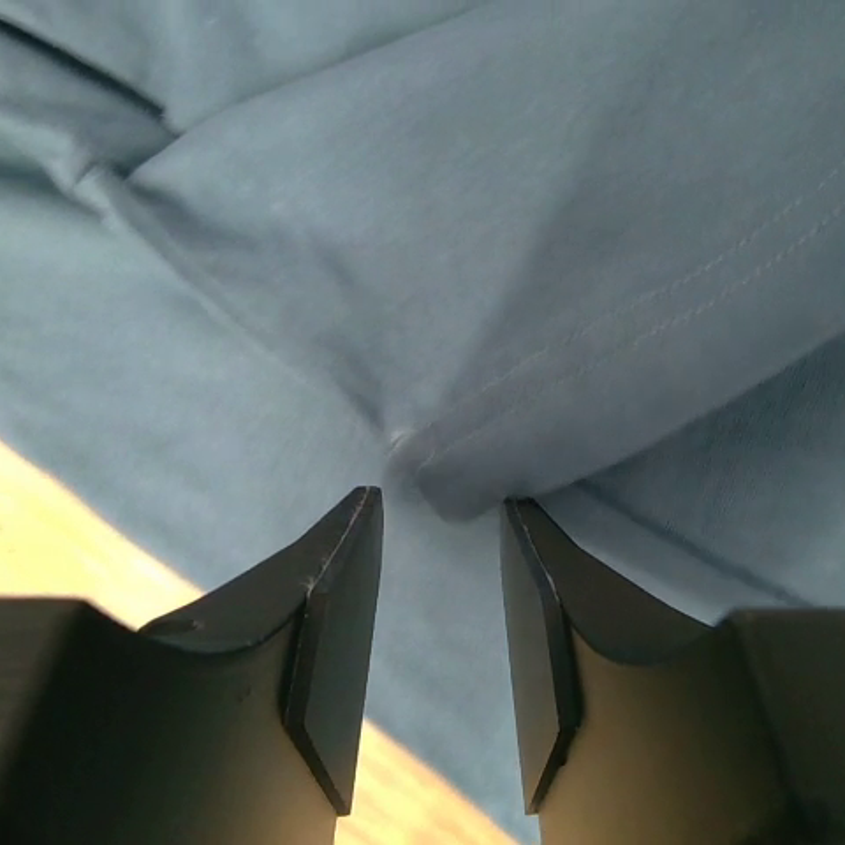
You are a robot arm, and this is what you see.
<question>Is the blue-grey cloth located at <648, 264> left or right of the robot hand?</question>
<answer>I'm going with right.</answer>
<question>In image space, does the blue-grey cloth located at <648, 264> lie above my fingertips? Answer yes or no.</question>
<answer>Yes.</answer>
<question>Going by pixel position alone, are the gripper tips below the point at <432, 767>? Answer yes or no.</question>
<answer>No.</answer>
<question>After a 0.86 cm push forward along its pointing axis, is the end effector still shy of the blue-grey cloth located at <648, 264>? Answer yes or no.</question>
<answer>yes</answer>
